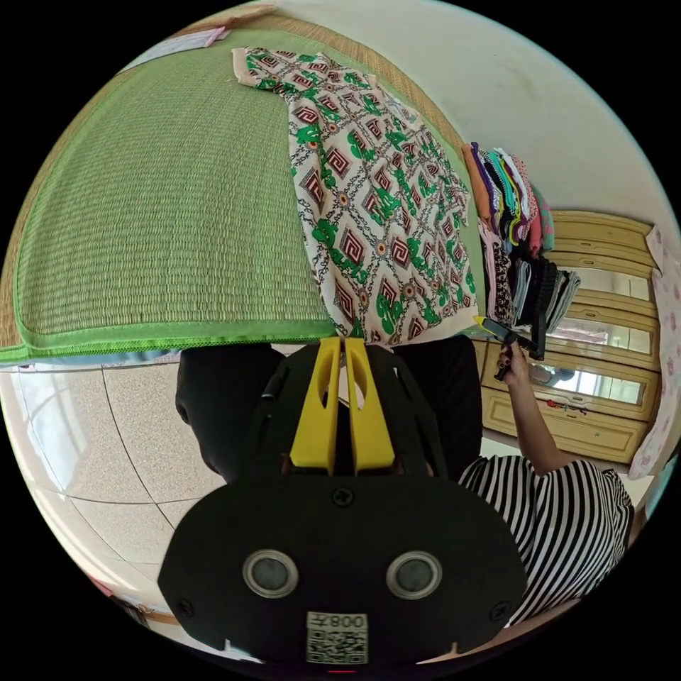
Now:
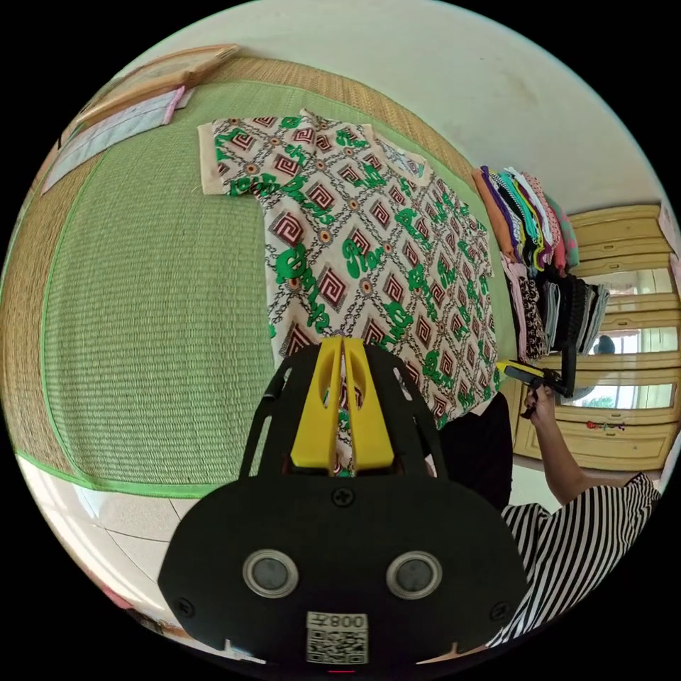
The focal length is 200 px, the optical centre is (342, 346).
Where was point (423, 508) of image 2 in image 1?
on the gripper
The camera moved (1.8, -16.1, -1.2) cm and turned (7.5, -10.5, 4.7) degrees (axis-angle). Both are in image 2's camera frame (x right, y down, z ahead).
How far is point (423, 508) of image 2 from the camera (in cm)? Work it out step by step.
In image 1: it moves with the camera, so can't triangulate
Estimated depth ≈ 4.2 cm
